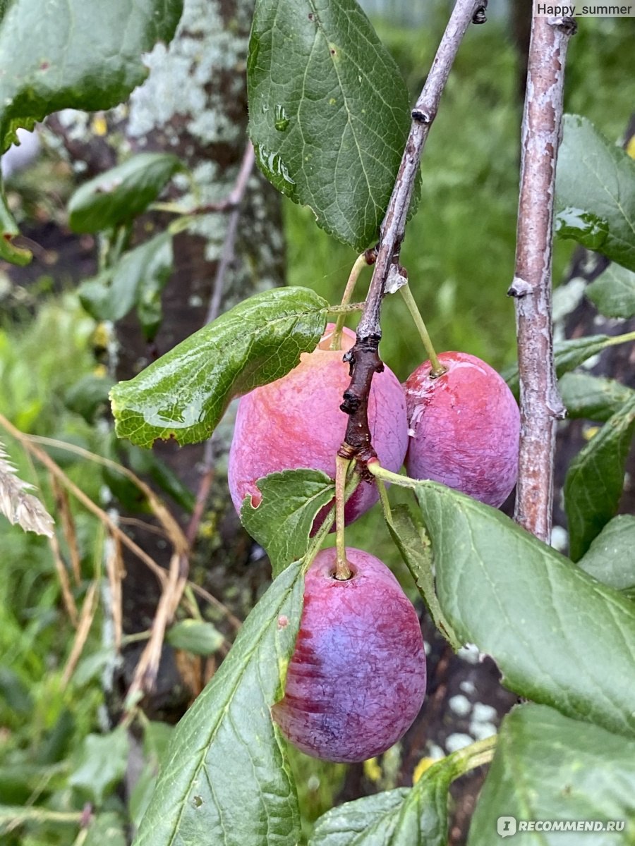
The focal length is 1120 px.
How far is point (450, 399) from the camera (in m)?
0.254
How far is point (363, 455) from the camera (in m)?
0.228
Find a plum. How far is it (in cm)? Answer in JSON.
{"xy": [353, 663], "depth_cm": 23.2}
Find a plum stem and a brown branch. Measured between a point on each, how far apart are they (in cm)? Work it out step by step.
Plum stem: pixel (339, 519), depth: about 22.5 cm
Brown branch: pixel (537, 273), depth: about 24.5 cm
Gap across the image: about 6.8 cm
Depth gap = 24.5 - 22.5 = 2.0 cm
Total distance = sqrt(gap across the image^2 + depth gap^2) = sqrt(6.8^2 + 2.0^2) = 7.1 cm
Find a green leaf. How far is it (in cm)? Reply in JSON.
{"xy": [219, 367], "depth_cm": 22.2}
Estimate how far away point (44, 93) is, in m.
0.218
